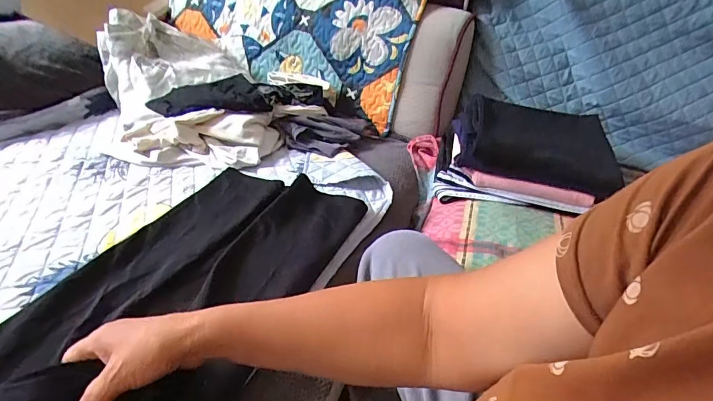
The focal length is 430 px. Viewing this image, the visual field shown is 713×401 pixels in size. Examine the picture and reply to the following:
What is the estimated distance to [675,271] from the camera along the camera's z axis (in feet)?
0.649

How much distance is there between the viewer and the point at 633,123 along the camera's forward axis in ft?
3.177

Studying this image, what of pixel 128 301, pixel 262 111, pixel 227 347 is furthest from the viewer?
pixel 262 111

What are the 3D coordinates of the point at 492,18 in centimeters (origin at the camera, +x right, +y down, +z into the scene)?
(31.9, -42.6, 101.2)

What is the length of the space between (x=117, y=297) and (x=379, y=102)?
27.58 inches

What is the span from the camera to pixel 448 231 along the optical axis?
2.509 feet

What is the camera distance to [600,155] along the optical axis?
798mm

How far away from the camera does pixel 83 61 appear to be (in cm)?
101.6

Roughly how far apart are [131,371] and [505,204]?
26.10 inches

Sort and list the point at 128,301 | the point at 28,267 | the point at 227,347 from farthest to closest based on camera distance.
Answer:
the point at 28,267 → the point at 128,301 → the point at 227,347

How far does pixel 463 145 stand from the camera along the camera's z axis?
2.578ft

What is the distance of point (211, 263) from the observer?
591mm

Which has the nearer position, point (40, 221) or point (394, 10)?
point (40, 221)

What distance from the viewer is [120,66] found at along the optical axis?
3.195ft

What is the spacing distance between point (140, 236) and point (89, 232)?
0.084 m

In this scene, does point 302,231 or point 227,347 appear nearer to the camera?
point 227,347

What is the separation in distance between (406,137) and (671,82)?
1.910ft

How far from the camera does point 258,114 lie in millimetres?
912

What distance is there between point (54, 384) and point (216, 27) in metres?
0.985

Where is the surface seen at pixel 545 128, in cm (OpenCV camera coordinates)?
(36.4, -13.9, 83.1)

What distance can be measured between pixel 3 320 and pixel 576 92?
1.091m

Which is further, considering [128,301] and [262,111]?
[262,111]

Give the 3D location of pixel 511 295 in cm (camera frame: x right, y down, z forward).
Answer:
(10.6, 6.5, 29.5)
